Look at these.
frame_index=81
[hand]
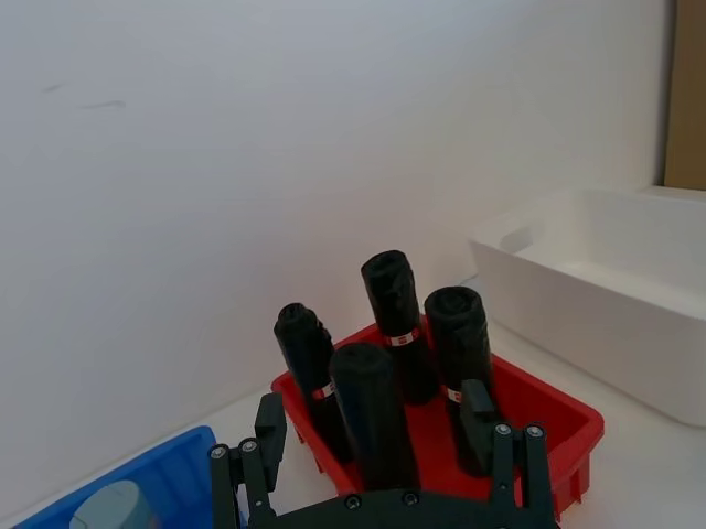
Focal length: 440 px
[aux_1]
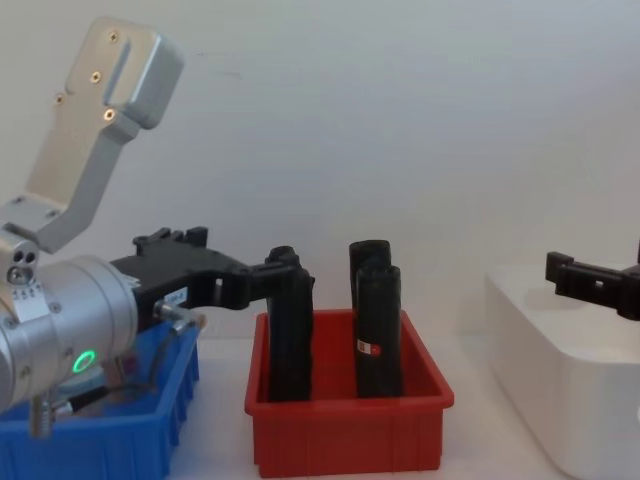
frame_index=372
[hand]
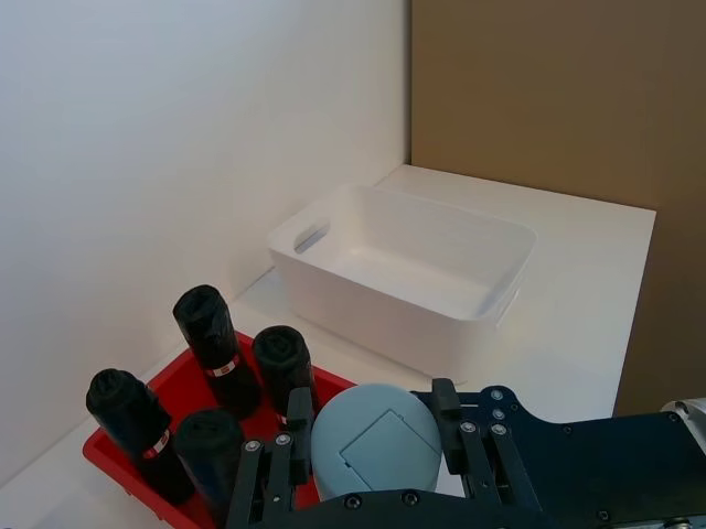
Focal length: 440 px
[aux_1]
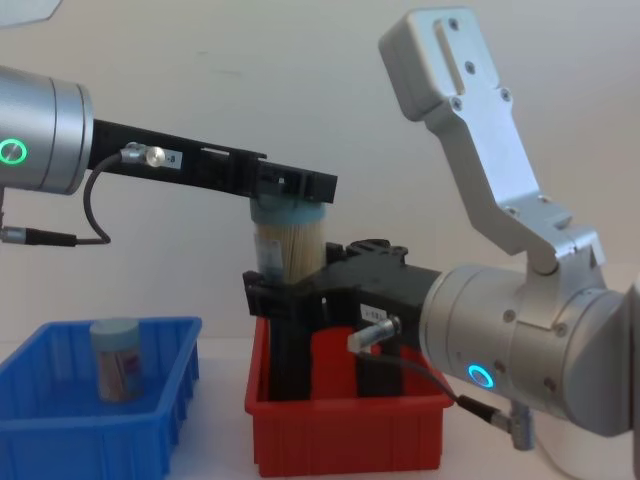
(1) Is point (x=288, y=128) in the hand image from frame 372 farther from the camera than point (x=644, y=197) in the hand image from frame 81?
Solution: Yes
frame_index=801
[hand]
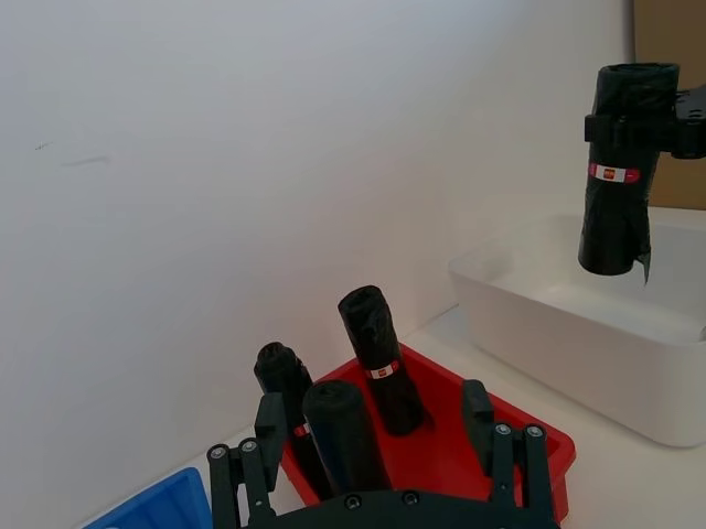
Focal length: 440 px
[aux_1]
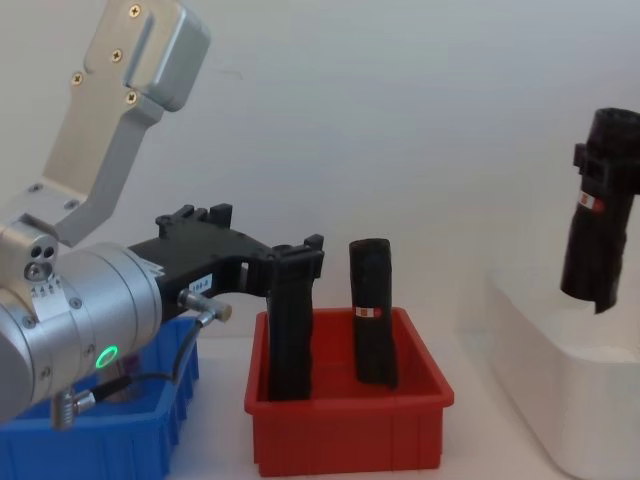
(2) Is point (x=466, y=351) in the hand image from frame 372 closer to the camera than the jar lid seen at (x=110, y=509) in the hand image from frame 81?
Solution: No
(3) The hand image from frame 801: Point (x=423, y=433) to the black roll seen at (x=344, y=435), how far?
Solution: Approximately 20.0 centimetres
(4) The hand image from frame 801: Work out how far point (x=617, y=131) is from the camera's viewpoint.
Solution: Approximately 29.0 centimetres
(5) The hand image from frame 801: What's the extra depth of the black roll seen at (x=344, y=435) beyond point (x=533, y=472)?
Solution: Approximately 13.2 centimetres
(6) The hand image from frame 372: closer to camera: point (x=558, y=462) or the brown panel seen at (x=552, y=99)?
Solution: Point (x=558, y=462)
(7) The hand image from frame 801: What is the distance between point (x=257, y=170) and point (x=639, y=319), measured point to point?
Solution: Approximately 48.0 centimetres
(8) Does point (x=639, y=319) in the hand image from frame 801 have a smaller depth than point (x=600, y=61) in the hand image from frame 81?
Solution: Yes
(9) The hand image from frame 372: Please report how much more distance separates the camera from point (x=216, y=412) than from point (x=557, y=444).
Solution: Approximately 9.7 centimetres
